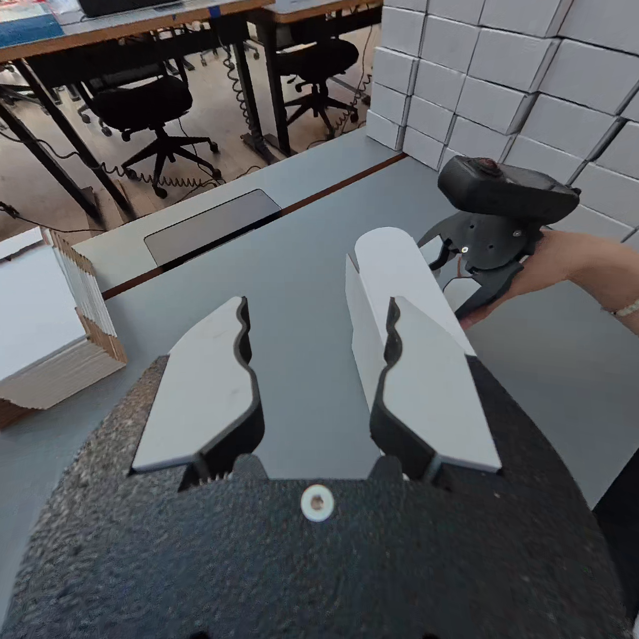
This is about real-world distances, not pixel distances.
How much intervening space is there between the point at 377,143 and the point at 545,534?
0.777 metres

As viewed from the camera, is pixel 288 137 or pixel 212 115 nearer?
pixel 288 137

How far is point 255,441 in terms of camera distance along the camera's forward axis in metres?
0.075

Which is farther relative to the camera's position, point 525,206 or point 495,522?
point 525,206

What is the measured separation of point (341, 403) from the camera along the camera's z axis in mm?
330

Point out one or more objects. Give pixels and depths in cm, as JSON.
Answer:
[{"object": "raised lid", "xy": [390, 269], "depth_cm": 21.3}]

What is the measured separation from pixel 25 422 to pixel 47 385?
6.7cm

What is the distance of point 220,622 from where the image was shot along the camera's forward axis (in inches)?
1.45

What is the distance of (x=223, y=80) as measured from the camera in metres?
2.854

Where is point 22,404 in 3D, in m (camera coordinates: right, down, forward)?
(-0.346, 0.099, 0.312)

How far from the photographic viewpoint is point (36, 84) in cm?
121.4

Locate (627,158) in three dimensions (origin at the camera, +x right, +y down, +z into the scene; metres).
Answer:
(0.410, -0.214, 0.356)

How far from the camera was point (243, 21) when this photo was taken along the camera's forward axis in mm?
1266

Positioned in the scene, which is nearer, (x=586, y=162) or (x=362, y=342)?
(x=362, y=342)

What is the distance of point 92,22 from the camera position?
1.067 meters

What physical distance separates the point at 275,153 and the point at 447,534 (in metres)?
2.375

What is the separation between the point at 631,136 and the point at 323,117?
2.231 meters

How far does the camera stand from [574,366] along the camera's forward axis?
0.341 m
